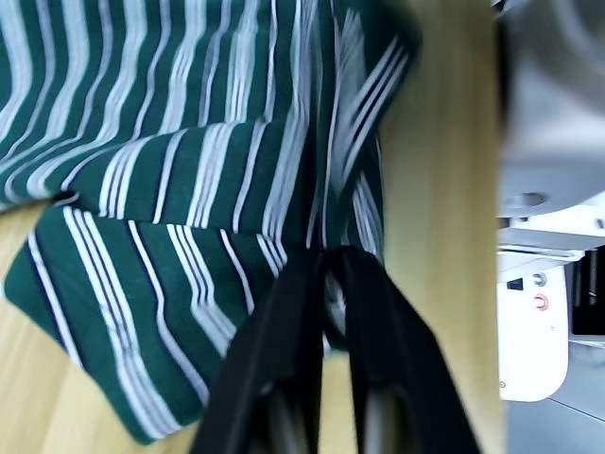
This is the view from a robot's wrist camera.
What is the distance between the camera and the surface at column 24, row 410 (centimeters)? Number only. 14.4
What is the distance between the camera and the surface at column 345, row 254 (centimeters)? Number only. 8.5
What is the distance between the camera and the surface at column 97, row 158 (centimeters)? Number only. 15.2
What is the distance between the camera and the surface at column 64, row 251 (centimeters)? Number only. 14.2
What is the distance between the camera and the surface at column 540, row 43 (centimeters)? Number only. 15.1
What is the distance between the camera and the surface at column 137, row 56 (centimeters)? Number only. 17.0
